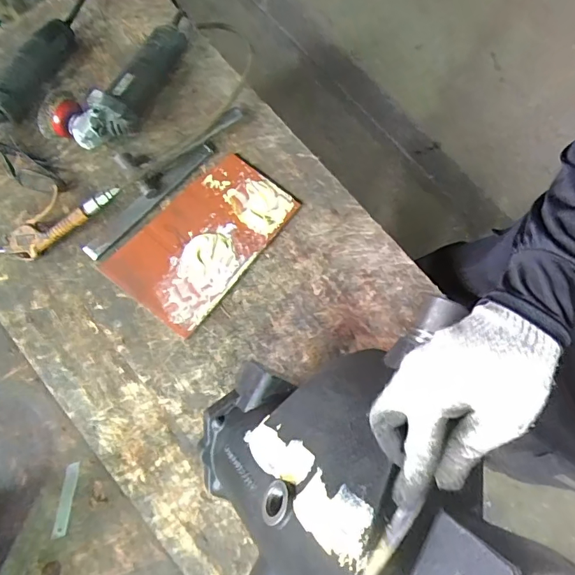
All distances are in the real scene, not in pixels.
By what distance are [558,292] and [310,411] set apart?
0.266 meters

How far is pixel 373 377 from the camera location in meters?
0.451

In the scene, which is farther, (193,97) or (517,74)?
(517,74)

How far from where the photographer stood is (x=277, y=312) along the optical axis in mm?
745

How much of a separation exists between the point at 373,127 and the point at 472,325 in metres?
1.263

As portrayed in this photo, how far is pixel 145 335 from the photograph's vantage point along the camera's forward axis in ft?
2.369

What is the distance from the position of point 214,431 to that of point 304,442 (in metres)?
0.177

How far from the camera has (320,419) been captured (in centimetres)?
44.9

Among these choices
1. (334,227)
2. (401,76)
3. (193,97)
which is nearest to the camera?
(334,227)

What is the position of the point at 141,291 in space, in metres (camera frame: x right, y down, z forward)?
(-0.240, 0.007, 0.737)

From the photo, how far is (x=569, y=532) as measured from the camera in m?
1.201

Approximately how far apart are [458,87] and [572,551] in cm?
136.4

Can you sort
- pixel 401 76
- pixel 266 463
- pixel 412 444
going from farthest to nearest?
pixel 401 76 → pixel 266 463 → pixel 412 444

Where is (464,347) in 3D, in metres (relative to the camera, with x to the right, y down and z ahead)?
(0.115, 0.039, 0.291)

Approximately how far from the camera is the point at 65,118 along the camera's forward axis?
0.792 meters

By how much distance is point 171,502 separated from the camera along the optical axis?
659 mm

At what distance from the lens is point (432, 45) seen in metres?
1.544

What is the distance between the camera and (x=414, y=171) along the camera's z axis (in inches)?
54.32

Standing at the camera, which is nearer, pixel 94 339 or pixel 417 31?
pixel 94 339

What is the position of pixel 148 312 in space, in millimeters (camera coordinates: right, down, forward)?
(-226, 41, 733)

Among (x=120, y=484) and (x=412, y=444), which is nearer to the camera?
(x=412, y=444)

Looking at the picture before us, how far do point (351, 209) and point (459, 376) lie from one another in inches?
21.16

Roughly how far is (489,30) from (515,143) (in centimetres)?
36.5
